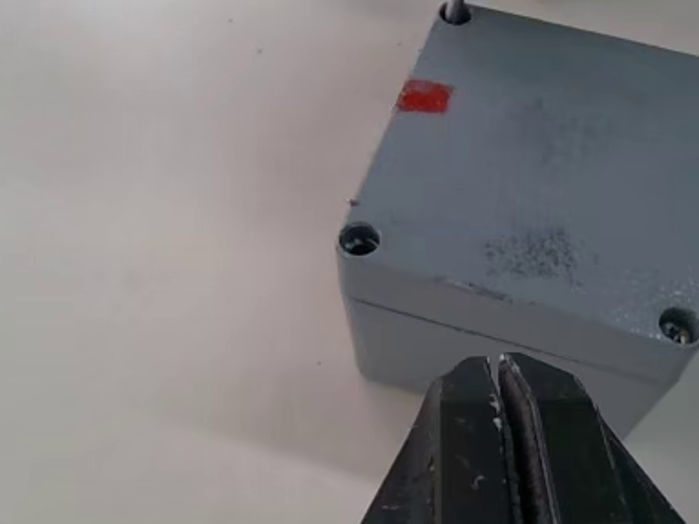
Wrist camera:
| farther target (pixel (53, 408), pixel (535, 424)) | Pixel (53, 408) |
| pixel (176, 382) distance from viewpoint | 16.2 cm |
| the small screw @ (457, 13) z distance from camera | 15.3 cm |
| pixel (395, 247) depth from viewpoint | 12.2 cm |
